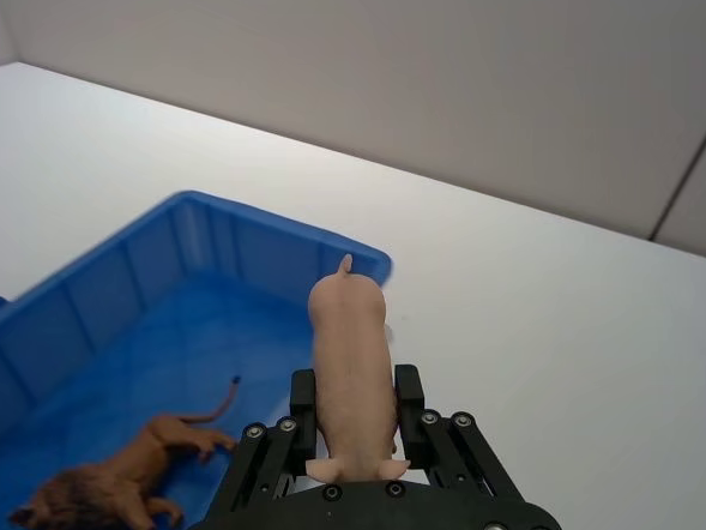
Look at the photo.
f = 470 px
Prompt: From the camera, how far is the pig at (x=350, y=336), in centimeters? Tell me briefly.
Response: The depth of the pig at (x=350, y=336) is 16.9 centimetres.

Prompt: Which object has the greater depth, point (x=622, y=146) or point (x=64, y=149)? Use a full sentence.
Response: Measured from the camera, the farther of point (x=622, y=146) and point (x=64, y=149) is point (x=64, y=149).

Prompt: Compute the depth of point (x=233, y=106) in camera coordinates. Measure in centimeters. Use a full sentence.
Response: The estimated depth of point (x=233, y=106) from the camera is 62.5 centimetres.

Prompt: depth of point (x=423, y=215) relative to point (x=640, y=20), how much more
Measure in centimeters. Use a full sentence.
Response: The depth of point (x=423, y=215) minus the depth of point (x=640, y=20) comes out to 10.1 centimetres.

